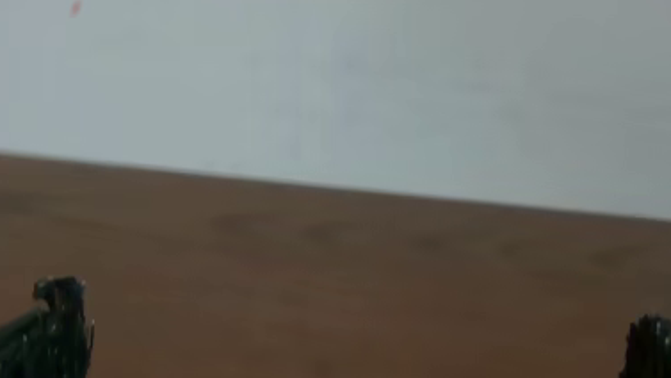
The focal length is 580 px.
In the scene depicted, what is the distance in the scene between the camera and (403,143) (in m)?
0.641

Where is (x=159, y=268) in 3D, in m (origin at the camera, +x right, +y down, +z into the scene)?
(-0.144, 0.064, 0.486)

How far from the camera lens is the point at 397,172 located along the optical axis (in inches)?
25.87

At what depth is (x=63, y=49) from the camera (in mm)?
575

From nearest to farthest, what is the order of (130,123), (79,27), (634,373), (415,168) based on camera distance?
(634,373)
(79,27)
(130,123)
(415,168)

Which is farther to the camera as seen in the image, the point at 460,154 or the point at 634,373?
the point at 460,154

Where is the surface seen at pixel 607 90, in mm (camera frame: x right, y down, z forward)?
(305, -111, 629)

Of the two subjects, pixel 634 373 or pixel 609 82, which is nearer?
pixel 634 373

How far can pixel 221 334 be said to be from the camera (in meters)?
0.430

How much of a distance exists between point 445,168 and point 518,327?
0.222 m

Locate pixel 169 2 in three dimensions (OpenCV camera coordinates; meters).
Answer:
(-0.162, -0.183, 0.560)

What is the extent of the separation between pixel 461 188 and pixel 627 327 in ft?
0.764

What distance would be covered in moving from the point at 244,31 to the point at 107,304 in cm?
28.9

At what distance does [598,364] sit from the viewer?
0.458 meters

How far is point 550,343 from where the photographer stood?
474 millimetres

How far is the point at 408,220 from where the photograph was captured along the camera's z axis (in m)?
0.619

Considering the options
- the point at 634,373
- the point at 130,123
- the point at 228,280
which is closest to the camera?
the point at 634,373

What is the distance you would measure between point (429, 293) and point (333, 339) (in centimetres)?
10.8

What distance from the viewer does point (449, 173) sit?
26.09 inches

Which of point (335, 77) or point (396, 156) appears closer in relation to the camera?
point (335, 77)

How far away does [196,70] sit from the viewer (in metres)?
0.592

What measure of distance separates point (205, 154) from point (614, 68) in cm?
46.0

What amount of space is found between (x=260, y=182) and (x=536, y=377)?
0.345 meters
